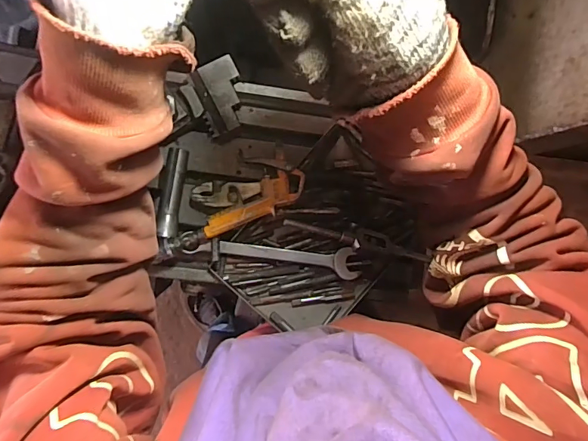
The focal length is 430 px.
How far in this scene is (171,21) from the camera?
211mm

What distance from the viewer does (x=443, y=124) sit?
0.874ft

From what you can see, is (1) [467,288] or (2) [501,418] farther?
(1) [467,288]

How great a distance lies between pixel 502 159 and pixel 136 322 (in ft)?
0.957

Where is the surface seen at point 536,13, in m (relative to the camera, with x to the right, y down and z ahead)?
(0.514, -0.437, 0.900)

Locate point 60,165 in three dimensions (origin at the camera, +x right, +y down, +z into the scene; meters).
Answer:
(-0.128, -0.030, 0.234)

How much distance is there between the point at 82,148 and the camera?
22.6 centimetres

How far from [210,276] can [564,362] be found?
369 mm

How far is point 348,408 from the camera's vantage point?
0.244 metres

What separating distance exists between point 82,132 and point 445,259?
0.921ft

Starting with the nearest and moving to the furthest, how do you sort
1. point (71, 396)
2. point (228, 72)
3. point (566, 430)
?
point (566, 430)
point (71, 396)
point (228, 72)

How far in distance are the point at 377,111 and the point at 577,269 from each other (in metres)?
0.206

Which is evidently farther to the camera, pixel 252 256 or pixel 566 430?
pixel 252 256

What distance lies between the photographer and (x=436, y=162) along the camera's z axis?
27.3 cm

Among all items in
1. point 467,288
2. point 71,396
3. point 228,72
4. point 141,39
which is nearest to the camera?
point 141,39

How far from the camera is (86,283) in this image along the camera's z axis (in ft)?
0.926

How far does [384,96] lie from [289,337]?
252 mm

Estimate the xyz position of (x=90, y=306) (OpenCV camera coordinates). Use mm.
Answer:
(-135, 57, 282)

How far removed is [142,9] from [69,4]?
0.033 m

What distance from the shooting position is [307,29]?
0.227m

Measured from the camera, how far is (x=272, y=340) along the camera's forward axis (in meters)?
0.405

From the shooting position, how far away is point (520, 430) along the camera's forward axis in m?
0.260
